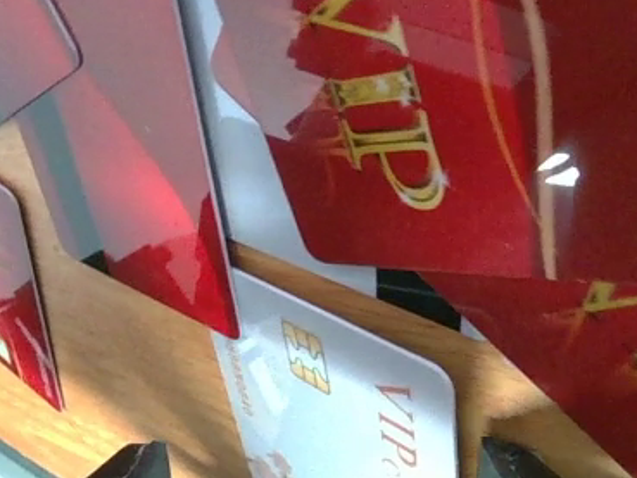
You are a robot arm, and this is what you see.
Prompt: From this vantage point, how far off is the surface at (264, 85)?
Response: 8.4 centimeters

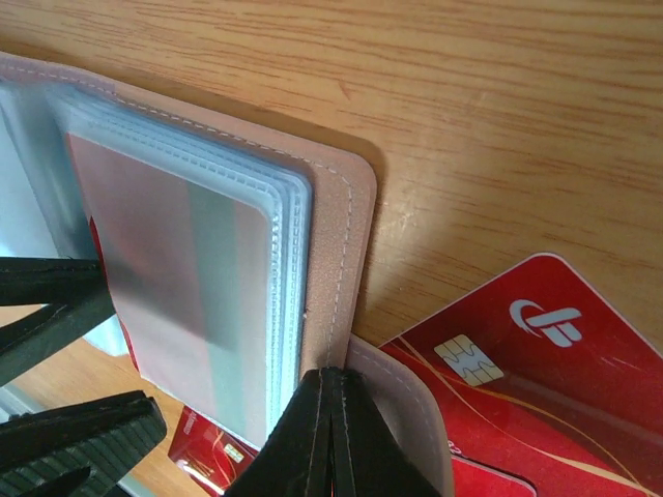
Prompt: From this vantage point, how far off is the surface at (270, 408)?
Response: 10.6 centimeters

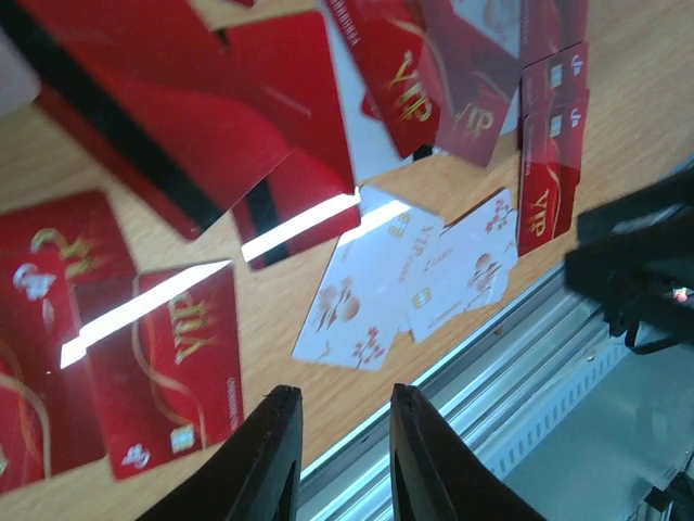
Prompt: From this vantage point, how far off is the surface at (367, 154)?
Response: 17.8 centimeters

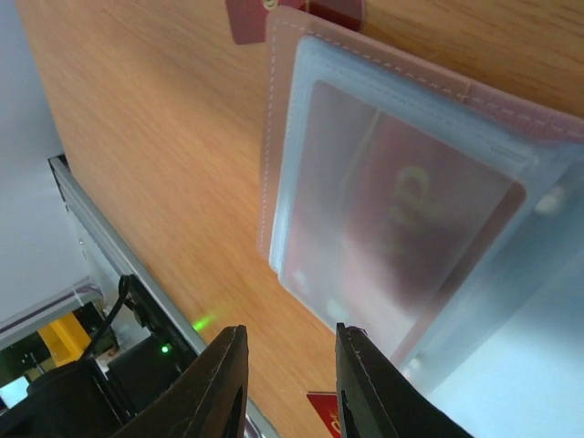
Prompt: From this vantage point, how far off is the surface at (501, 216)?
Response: 7.2 centimeters

